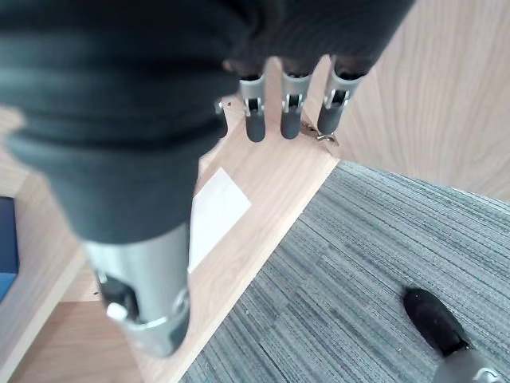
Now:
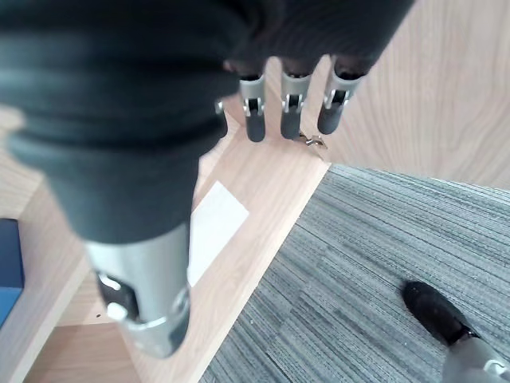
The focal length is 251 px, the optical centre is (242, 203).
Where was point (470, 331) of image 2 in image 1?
[467, 345]
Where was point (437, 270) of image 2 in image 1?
[440, 281]
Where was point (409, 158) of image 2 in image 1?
[426, 163]
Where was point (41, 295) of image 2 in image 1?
[35, 282]
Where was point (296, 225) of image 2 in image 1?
[299, 220]
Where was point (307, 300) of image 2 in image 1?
[304, 296]
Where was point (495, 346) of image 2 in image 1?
[490, 361]
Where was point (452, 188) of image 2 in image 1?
[465, 198]
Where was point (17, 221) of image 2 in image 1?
[13, 200]
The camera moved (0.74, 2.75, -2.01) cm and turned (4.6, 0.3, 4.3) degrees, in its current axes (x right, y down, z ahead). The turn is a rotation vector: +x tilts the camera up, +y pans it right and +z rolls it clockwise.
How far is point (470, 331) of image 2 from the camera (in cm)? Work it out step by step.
In image 1: (467, 345)
Lens distortion: small
Without the rotation = (467, 345) rotated by (-4.6, -0.3, -4.3) degrees = (487, 354)
Disparity in y = 354 - 331 = 23 px
Pixels from centre = 354 - 203 = 151 px
Depth = (focal length * move down - pixels from centre * move ahead) / disparity = (251 * 2.75 - 151 * (-2.01)) / 23 = (690.25 - (-303.51)) / 23 = 993.76 / 23 = 43.2 cm
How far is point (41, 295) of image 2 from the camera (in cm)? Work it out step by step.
In image 1: (35, 282)
Lens distortion: small
Without the rotation = (35, 282) rotated by (-4.6, -0.3, -4.3) degrees = (34, 321)
Disparity in y = 321 - 295 = 26 px
Pixels from centre = 321 - 203 = 118 px
Depth = (focal length * move down - pixels from centre * move ahead) / disparity = (251 * 2.75 - 118 * (-2.01)) / 26 = (690.25 - (-237.18)) / 26 = 927.43 / 26 = 35.7 cm
